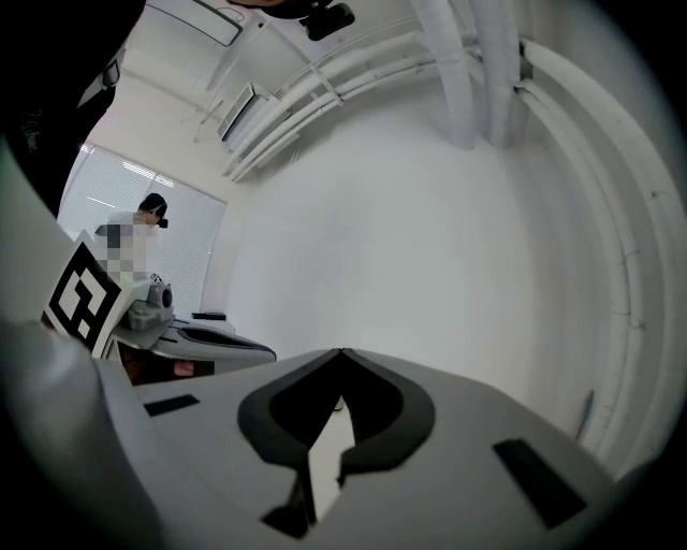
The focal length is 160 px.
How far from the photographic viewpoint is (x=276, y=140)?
140.5 cm

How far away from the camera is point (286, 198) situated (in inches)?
58.14

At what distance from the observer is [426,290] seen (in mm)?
635

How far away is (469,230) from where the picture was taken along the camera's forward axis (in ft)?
1.892

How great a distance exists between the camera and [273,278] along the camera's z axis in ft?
4.185

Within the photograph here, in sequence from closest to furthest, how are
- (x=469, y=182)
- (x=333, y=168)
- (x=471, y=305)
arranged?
1. (x=471, y=305)
2. (x=469, y=182)
3. (x=333, y=168)

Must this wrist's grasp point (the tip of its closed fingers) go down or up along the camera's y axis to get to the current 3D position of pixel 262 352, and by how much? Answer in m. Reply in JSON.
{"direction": "down", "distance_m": 0.020}

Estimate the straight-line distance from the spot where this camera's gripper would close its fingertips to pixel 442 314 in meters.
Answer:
0.630

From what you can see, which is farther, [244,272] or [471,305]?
[244,272]

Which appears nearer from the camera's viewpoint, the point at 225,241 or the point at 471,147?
the point at 471,147

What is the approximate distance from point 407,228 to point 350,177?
1.966 feet

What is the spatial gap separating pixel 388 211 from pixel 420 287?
435 mm

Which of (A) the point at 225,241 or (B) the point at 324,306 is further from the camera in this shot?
(A) the point at 225,241

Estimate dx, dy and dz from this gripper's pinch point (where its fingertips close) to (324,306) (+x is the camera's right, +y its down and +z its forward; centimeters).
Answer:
(-10.6, 15.4, 80.7)

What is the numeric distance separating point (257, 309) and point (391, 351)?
1.197 metres

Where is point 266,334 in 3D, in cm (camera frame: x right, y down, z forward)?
(-62.2, 51.3, 117.6)

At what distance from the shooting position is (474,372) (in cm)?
44.8

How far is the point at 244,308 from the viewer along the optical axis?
148.3 centimetres

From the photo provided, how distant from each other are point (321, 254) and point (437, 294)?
2.308 ft

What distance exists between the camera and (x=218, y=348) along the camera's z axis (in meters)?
0.101

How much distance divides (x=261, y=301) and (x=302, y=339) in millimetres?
606

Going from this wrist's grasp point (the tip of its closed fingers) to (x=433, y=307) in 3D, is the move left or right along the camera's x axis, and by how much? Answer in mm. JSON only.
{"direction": "right", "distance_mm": 371}

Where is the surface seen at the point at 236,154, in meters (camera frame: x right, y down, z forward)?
(-1.322, -1.434, 1.509)

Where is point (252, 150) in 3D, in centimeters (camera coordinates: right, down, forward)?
(-108.6, -142.5, 150.7)

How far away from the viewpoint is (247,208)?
2.154 m

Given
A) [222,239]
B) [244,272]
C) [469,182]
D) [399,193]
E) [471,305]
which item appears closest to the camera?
[471,305]

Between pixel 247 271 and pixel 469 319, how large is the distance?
74.73 inches
